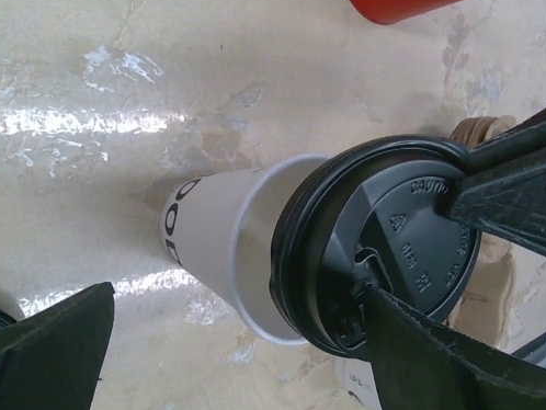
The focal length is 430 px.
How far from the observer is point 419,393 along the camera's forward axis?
0.10m

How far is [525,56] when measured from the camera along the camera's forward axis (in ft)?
1.72

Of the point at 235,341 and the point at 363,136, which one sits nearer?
the point at 235,341

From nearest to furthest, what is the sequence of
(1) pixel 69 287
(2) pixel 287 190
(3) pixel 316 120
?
(2) pixel 287 190 → (1) pixel 69 287 → (3) pixel 316 120

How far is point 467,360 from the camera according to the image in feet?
0.27

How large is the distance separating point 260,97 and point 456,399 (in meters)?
0.26

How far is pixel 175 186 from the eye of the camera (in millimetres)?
275

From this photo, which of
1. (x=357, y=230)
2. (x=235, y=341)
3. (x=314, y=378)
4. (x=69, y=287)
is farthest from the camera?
(x=314, y=378)

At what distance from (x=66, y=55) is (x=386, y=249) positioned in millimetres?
198

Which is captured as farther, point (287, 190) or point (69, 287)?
point (69, 287)

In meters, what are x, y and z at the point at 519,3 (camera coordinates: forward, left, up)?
(0.505, -0.282, 0.231)

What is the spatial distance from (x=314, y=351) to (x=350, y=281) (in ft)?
0.78

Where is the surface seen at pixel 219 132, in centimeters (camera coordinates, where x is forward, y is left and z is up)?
(29.1, 3.6, 4.9)

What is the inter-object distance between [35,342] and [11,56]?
18.3cm

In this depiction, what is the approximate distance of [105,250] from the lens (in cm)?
25.2

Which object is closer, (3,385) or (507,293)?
(3,385)

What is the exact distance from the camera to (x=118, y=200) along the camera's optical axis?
10.00 inches

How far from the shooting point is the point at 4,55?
0.21 m

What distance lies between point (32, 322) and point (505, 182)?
0.497 ft

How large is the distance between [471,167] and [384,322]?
74mm

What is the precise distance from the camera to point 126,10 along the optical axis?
24.8 centimetres

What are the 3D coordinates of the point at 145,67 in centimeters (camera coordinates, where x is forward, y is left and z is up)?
(25.7, 7.7, 8.3)

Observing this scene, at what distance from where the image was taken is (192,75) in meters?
0.28
